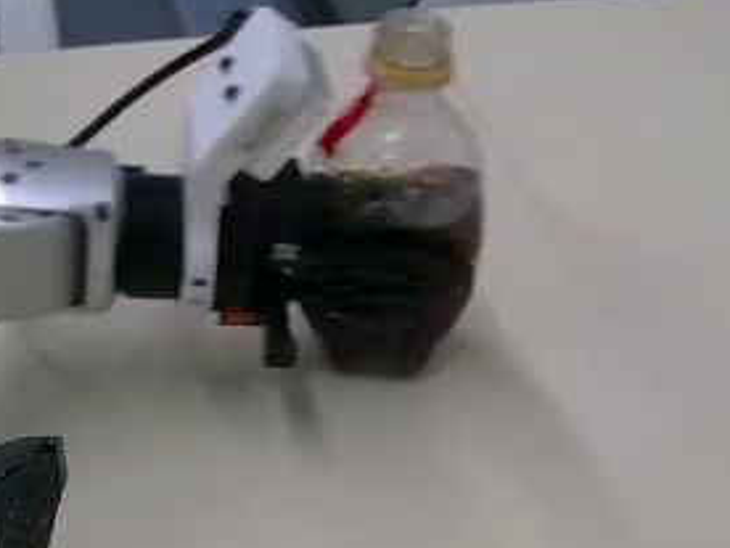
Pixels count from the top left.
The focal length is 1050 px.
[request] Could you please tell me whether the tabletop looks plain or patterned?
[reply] The tabletop looks plain, with a pale off-white surface and no obvious pattern.
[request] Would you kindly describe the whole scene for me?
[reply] A white and black robot arm reaches in from the left and holds a clear bottle partly filled with dark liquid over a pale tabletop. A black cable runs along behind the arm, and part of a dark object shows at the lower left edge.
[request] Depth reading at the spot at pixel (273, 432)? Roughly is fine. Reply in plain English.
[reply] The camera is 16 inches from the spot at pixel (273, 432).
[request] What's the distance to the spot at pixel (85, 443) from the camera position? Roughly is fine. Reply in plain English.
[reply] That's 16 inches.
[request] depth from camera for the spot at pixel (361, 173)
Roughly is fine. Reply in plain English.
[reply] The camera is 16 inches from the spot at pixel (361, 173).
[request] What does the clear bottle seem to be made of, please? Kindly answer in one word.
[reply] Plastic
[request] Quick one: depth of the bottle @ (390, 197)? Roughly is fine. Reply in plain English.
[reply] About 16 inches.
